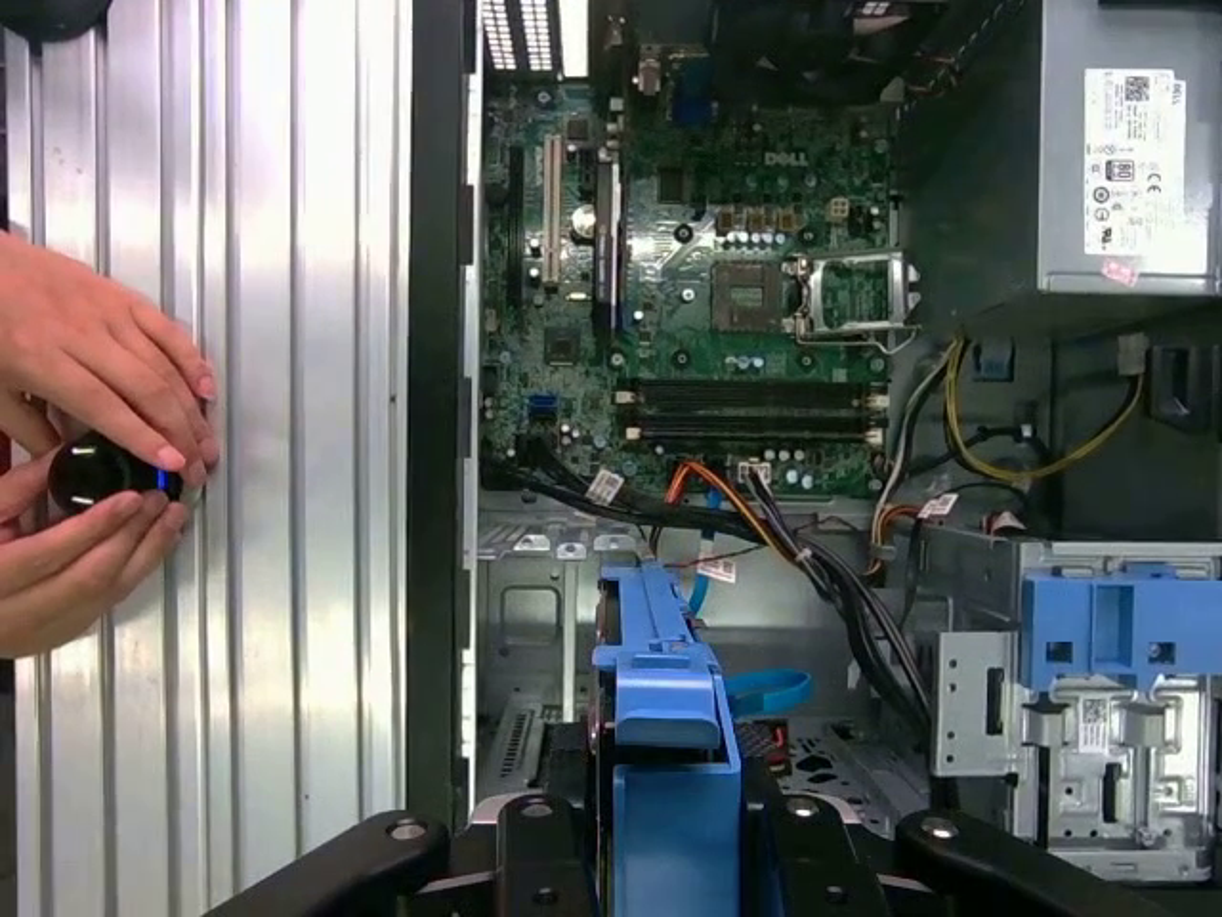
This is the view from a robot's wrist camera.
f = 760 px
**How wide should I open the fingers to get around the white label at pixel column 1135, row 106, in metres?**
approximately 0.041 meters

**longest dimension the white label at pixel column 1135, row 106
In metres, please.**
approximately 0.077 meters

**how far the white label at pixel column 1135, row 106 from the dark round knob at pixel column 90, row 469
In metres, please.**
approximately 0.537 meters

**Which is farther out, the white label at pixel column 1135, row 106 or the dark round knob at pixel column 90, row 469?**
the dark round knob

